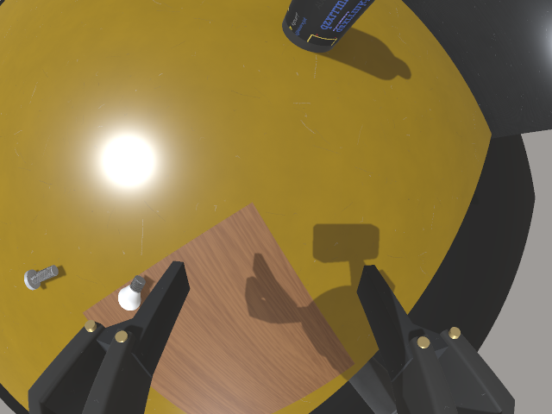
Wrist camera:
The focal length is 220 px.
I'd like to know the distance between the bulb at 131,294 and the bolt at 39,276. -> I get 0.128 m.
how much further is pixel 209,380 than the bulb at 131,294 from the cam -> 0.038 m behind.
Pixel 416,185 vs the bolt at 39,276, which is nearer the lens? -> That's the bolt at 39,276.
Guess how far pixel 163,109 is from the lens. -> About 0.179 m.
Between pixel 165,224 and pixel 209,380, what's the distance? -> Around 0.190 m, point to point.
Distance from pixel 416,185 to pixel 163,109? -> About 0.304 m, straight-line.
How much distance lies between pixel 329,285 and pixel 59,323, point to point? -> Just about 0.332 m.
